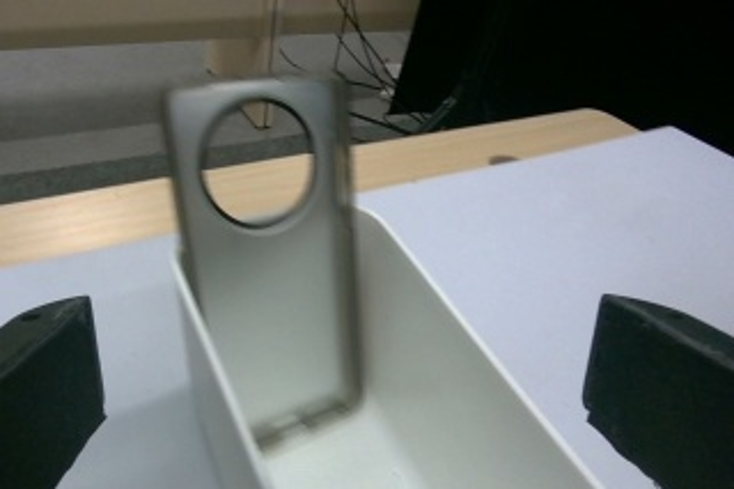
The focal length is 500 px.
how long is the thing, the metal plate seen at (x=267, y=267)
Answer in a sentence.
End to end, the metal plate seen at (x=267, y=267) spans about 16.3 centimeters.

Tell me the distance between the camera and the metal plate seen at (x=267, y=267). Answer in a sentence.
From where the picture was taken, the metal plate seen at (x=267, y=267) is about 21.5 centimeters away.

